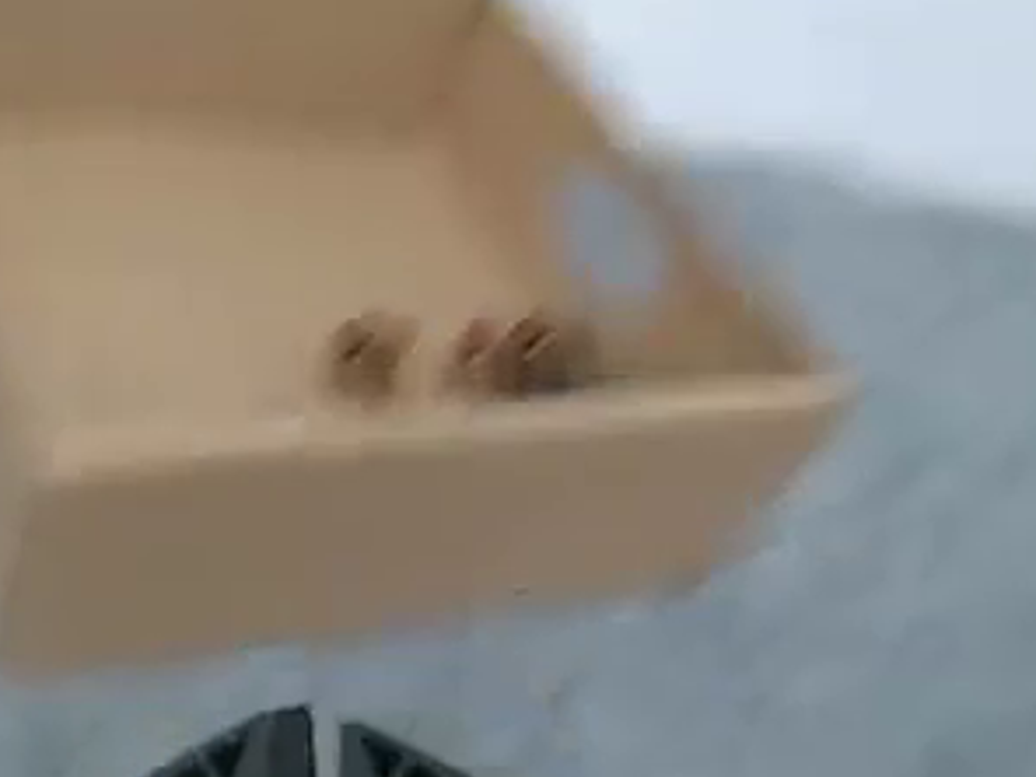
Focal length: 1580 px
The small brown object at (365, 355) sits 15.6 in from the camera.
